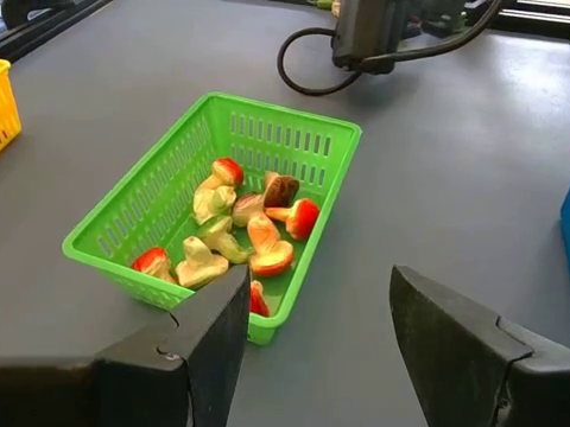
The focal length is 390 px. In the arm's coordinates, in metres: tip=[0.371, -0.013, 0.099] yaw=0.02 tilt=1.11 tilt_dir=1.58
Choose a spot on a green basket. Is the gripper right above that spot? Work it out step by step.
Green basket: at (112, 225)
Spot straight below the gripper: (303, 409)
Error right in the picture ≈ -0.103 m
Error up in the picture ≈ 0.075 m
Picture right, in the arm's axes = (cos(yaw), sin(yaw)) = (cos(0.02), sin(0.02)) = (1.000, 0.020)
Picture up, in the arm's axes = (-sin(yaw), cos(yaw)) = (-0.020, 1.000)
Move = error right · picture right + error up · picture up = -0.103 · (1.000, 0.020) + 0.075 · (-0.020, 1.000) = (-0.104, 0.073) m
New position = tip + move = (0.371, -0.013) + (-0.104, 0.073) = (0.267, 0.060) m
Distance to move = √((-0.104)² + 0.073²) = 0.127 m
Lined up (within 0.02 m)? 0.127 ≥ 0.02, so no
